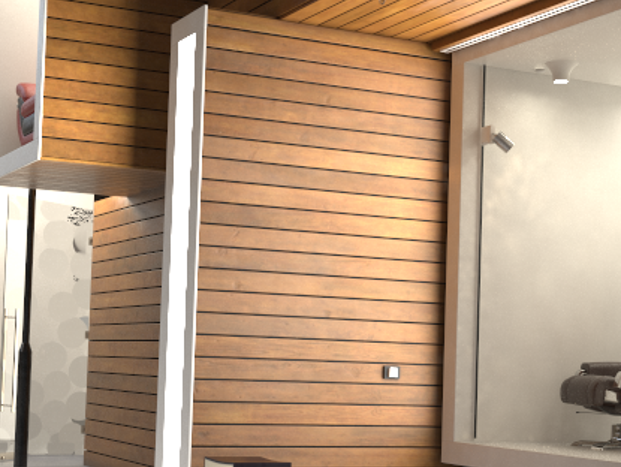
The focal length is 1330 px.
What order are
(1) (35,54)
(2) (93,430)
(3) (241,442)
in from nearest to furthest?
(3) (241,442) → (1) (35,54) → (2) (93,430)

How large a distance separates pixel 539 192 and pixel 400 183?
0.98 meters

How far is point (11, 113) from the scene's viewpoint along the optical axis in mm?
10179

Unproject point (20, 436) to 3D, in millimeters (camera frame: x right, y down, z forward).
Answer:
(-2379, 1661, 10732)

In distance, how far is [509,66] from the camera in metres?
8.78

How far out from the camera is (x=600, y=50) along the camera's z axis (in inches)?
325

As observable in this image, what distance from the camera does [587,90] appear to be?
9.14 meters

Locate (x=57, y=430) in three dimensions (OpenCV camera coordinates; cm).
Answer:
(-231, 180, 1199)

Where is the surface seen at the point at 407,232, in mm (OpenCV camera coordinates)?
(629, -2, 8625)

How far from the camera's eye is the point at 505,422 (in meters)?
8.65

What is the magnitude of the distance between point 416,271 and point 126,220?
9.79ft

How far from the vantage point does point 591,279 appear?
9.05 m

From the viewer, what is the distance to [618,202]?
9.20m

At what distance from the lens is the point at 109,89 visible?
9.02m

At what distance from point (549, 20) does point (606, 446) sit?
8.59 feet

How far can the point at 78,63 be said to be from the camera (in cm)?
893

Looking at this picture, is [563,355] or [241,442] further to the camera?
[563,355]

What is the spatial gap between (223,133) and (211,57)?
1.53 feet

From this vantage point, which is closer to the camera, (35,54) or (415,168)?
(415,168)

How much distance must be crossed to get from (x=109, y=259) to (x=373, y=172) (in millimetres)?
3281

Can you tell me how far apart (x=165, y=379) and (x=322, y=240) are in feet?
4.32

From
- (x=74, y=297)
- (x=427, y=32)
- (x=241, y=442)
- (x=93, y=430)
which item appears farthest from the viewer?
(x=74, y=297)

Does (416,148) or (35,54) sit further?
(35,54)
